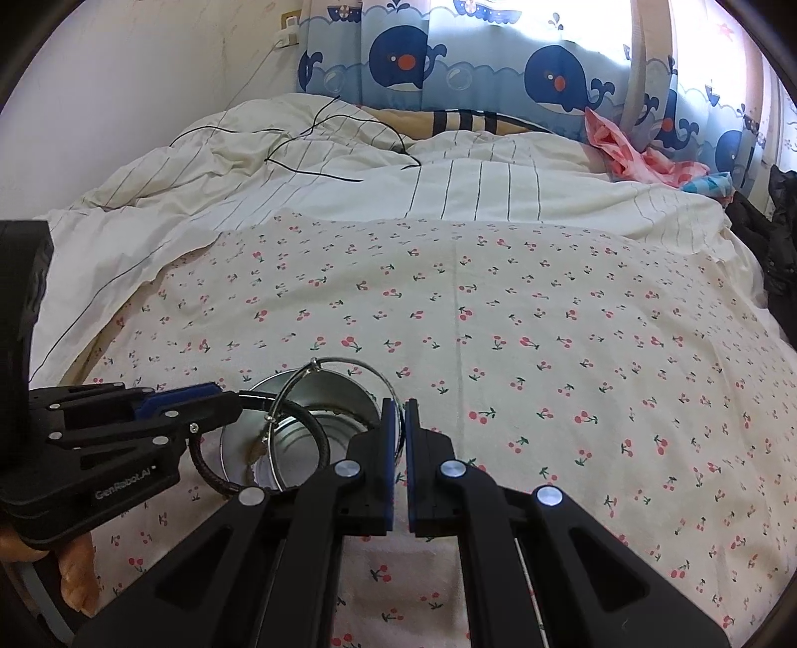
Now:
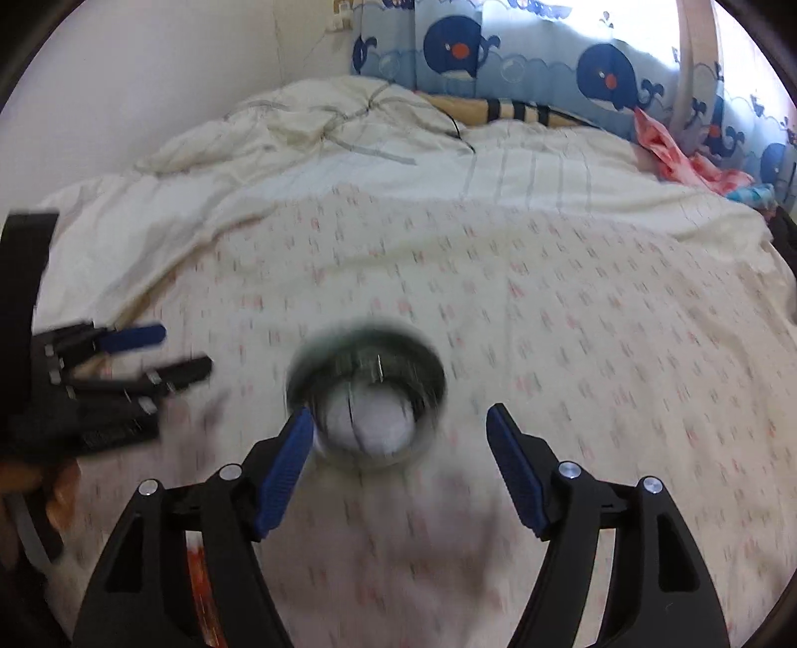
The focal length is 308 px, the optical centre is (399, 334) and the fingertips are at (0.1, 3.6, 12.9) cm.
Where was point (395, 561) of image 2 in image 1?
[362, 605]
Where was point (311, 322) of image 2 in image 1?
[254, 362]
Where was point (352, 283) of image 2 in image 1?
[294, 316]
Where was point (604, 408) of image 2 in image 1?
[564, 427]
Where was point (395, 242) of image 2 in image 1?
[337, 268]
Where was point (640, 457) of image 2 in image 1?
[607, 474]
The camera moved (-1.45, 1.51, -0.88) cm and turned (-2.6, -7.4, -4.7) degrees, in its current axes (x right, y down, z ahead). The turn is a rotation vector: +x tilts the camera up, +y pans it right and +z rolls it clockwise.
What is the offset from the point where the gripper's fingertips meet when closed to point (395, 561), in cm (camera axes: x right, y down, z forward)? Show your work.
Match in image 1: (362, 605)
Lens distortion: too large to triangulate
Estimated depth ~ 13.8 cm
Right of the camera ~ -0.2 cm
Down from the camera ~ 12.6 cm
Offset = (right, down, depth) - fingertips = (-0.2, 12.6, 13.8) - (0.1, 3.6, 12.9) = (-0.3, 9.0, 0.9) cm
Between the fingers? no
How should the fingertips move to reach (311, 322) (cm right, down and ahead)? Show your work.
Match in image 1: (254, 362)
Lens distortion: too large to triangulate
Estimated depth ~ 26.4 cm
Right of the camera ~ -7.8 cm
Down from the camera ~ -1.1 cm
Offset = (right, down, depth) - fingertips = (-7.8, -1.1, 26.4) - (0.1, 3.6, 12.9) = (-7.9, -4.7, 13.5) cm
Between the fingers? no
